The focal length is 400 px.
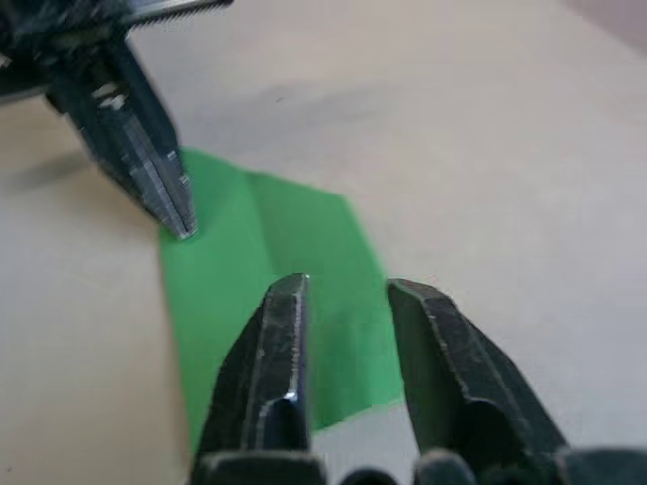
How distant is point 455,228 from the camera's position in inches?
5.97

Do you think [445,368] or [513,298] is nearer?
[445,368]

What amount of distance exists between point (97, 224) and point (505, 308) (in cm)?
15.1

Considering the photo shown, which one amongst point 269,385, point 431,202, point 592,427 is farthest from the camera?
point 431,202

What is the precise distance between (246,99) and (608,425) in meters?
0.183

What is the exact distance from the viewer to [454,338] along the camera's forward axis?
69mm

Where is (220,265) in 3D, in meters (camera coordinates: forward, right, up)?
(0.141, -0.037, -0.009)

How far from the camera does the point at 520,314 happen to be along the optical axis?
132mm

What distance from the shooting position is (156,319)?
12.8 cm

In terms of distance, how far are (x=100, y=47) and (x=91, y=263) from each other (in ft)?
0.237

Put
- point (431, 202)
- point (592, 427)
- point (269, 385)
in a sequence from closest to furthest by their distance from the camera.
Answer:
point (269, 385) → point (592, 427) → point (431, 202)

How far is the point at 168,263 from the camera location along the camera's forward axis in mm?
140

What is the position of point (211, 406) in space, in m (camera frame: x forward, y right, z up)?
(0.061, -0.018, -0.026)

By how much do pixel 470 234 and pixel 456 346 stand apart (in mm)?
91

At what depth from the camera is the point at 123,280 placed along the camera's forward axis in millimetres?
136

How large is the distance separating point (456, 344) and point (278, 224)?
0.096 meters

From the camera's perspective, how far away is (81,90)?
0.414ft

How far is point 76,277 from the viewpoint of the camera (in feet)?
0.445

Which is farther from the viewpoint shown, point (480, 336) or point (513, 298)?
point (513, 298)

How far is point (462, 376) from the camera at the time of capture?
6.3cm

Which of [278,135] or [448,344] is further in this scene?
[278,135]

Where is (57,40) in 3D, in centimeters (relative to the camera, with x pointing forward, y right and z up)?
(11.4, -7.9, 5.8)
